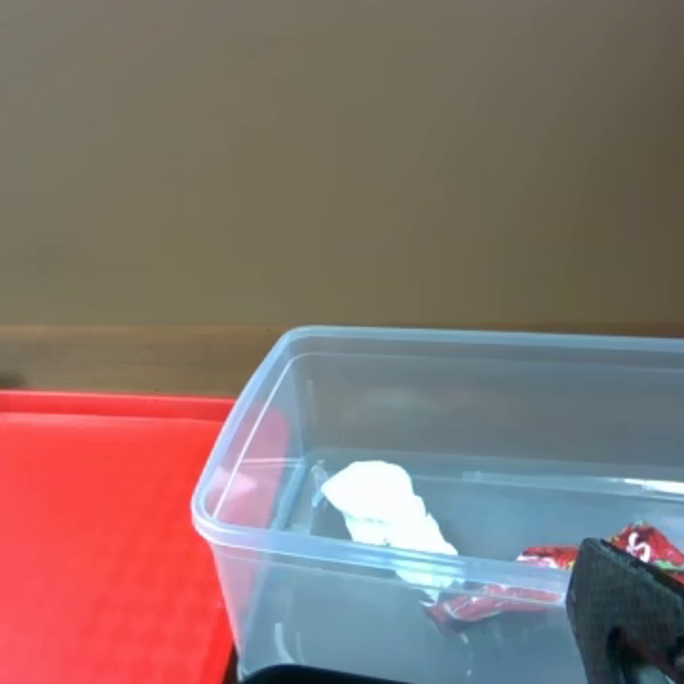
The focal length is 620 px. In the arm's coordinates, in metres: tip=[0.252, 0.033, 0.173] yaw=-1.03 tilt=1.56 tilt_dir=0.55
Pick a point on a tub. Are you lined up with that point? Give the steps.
Tub: pixel (240, 474)
Where the gripper would land if it went straight down: below the picture
Error right in the picture ≈ -0.023 m
Error up in the picture ≈ 0.149 m
Picture right, in the arm's axes = (cos(yaw), sin(yaw)) = (cos(-1.03), sin(-1.03)) = (0.515, -0.857)
Picture up, in the arm's axes = (-sin(yaw), cos(yaw)) = (0.857, 0.515)
Move = error right · picture right + error up · picture up = -0.023 · (0.515, -0.857) + 0.149 · (0.857, 0.515) = (0.116, 0.096) m
Goal = tip + move = (0.252, 0.033) + (0.116, 0.096) = (0.368, 0.129) m
Length of the move = √(0.116² + 0.096²) = 0.151 m
Lined up (within 0.02 m)? 0.151 ≥ 0.02, so no
